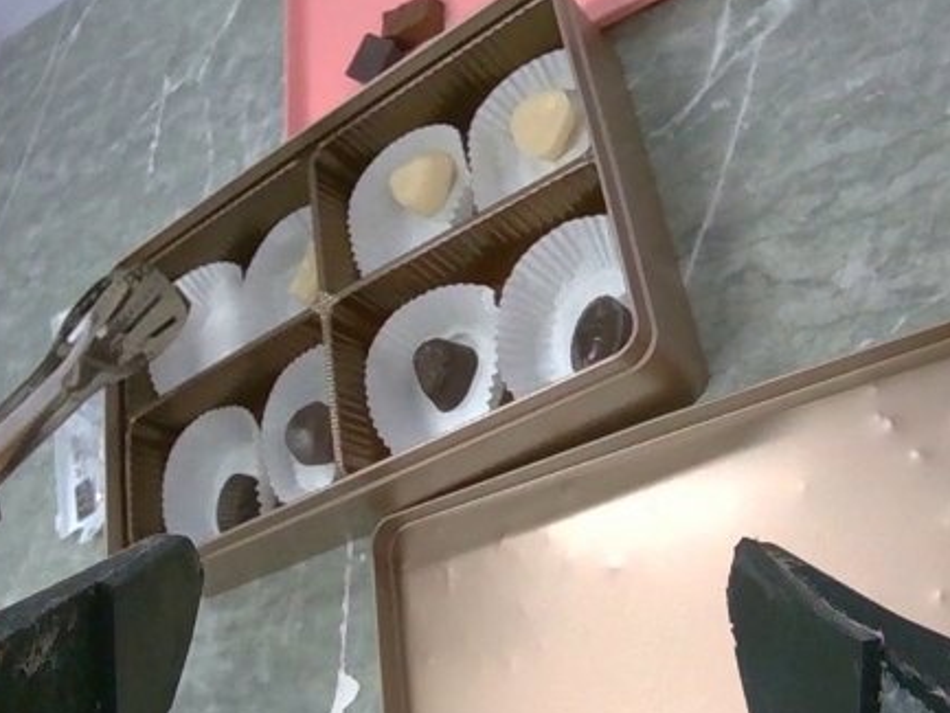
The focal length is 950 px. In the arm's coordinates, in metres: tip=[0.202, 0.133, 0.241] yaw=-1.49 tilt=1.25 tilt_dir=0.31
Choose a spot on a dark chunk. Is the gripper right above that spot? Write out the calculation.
Dark chunk: pixel (444, 358)
Spot straight below the gripper: (873, 659)
Gap right in the picture ≈ -0.178 m
Gap up in the picture ≈ 0.149 m
Picture right, in the arm's axes = (cos(yaw), sin(yaw)) = (cos(-1.49), sin(-1.49)) = (0.081, -0.997)
Picture up, in the arm's axes = (-sin(yaw), cos(yaw)) = (0.997, 0.081)
Move = gap right × picture right + gap up × picture up = -0.178 × (0.081, -0.997) + 0.149 × (0.997, 0.081) = (0.134, 0.190) m
Goal = tip + move = (0.202, 0.133) + (0.134, 0.190) = (0.336, 0.323) m
Length of the move = √(0.134² + 0.190²) = 0.232 m
Lined up (within 0.02 m)? 0.232 ≥ 0.02, so no
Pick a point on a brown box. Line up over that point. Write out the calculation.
Brown box: pixel (431, 93)
Spot straight below the gripper: (873, 659)
Gap right in the picture ≈ -0.169 m
Gap up in the picture ≈ 0.282 m
Picture right, in the arm's axes = (cos(yaw), sin(yaw)) = (cos(-1.49), sin(-1.49)) = (0.081, -0.997)
Picture up, in the arm's axes = (-sin(yaw), cos(yaw)) = (0.997, 0.081)
Move = gap right × picture right + gap up × picture up = -0.169 × (0.081, -0.997) + 0.282 × (0.997, 0.081) = (0.267, 0.191) m
Goal = tip + move = (0.202, 0.133) + (0.267, 0.191) = (0.469, 0.324) m
Length of the move = √(0.267² + 0.191²) = 0.328 m
Lined up before the move (within 0.02 m)? 0.328 ≥ 0.02, so no
